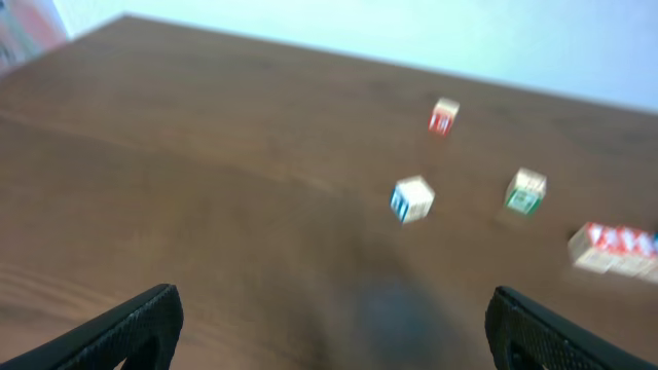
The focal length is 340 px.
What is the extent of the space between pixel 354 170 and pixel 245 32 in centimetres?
42.8

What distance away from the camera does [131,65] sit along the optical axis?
0.518m

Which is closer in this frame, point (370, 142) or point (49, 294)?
point (49, 294)

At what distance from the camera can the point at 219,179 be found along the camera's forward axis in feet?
1.194

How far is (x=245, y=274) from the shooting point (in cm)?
28.8

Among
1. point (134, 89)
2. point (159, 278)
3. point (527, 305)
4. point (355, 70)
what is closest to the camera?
point (527, 305)

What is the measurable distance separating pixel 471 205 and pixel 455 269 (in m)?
0.093

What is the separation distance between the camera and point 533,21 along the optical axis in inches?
21.08

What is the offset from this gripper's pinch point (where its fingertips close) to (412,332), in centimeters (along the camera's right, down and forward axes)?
(6.6, 8.4, 17.1)

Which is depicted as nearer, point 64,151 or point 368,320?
point 368,320

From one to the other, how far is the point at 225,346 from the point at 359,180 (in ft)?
0.712

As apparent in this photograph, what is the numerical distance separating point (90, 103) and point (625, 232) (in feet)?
2.091

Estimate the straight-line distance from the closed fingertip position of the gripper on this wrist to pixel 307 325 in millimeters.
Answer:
186

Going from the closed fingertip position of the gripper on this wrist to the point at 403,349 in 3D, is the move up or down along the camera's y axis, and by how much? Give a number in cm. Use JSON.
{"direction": "down", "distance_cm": 9.4}

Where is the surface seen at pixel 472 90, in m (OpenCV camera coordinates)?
(0.237, -0.159, 0.561)

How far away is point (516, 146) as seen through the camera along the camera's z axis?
1.508ft

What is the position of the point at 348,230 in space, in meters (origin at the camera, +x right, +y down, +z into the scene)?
(0.016, 0.045, 0.332)

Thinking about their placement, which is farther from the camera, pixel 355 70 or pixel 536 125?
pixel 355 70

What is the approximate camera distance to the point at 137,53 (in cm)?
54.6

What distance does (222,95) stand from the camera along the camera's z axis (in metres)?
0.481

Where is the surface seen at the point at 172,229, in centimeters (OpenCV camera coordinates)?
(-15.0, 4.2, 31.3)

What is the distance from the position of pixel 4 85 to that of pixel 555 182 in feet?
2.416

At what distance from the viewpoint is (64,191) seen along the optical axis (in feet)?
1.091

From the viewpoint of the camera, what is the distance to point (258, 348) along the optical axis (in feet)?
0.811

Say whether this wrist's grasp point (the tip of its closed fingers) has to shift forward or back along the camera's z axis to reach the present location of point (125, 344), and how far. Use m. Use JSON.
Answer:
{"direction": "back", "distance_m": 0.023}

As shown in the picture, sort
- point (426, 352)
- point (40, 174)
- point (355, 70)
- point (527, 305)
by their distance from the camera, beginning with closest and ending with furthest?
point (527, 305), point (426, 352), point (40, 174), point (355, 70)

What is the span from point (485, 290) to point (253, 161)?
275mm
